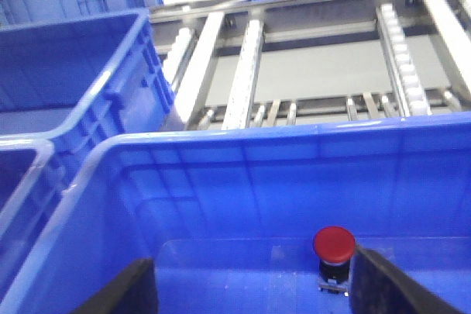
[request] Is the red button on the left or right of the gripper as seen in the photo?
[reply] Right.
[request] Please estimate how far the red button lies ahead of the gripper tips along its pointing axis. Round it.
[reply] Around 0.21 m.
